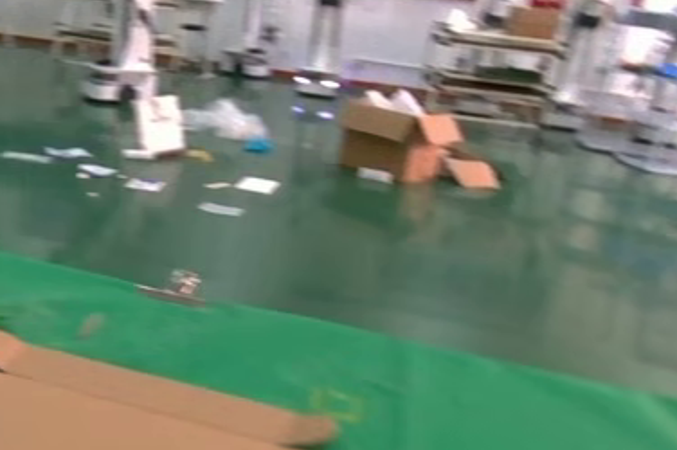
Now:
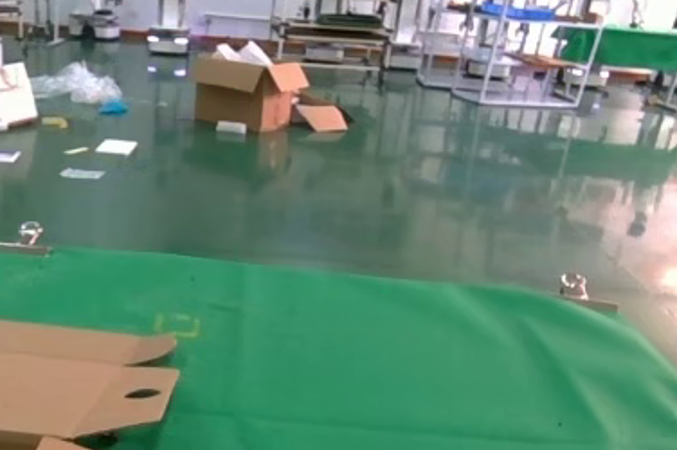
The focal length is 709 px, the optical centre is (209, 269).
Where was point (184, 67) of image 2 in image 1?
[330, 110]
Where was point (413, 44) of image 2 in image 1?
[575, 102]
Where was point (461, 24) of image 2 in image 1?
[631, 84]
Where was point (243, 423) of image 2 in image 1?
out of view
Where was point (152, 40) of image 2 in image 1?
[300, 81]
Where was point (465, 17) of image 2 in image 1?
[636, 77]
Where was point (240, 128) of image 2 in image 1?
[383, 177]
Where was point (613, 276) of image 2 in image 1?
out of view
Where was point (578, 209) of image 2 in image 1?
out of view
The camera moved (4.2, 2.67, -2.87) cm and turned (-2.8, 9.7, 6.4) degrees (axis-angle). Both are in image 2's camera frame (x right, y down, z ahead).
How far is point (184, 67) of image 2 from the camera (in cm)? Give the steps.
Same point in image 1: (330, 110)
Lens distortion: small
With the camera's turn undone = (330, 110) rotated by (2.8, -9.7, -6.4) degrees = (189, 69)
Parallax in x = 189 − 184 = 5 px, too small to triangulate
Estimated depth ≈ 549.2 cm
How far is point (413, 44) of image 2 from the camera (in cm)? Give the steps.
Same point in image 1: (575, 102)
Lens distortion: small
With the camera's turn undone = (575, 102) rotated by (2.8, -9.7, -6.4) degrees = (417, 46)
Parallax in x = 417 − 413 = 4 px, too small to triangulate
Estimated depth ≈ 561.7 cm
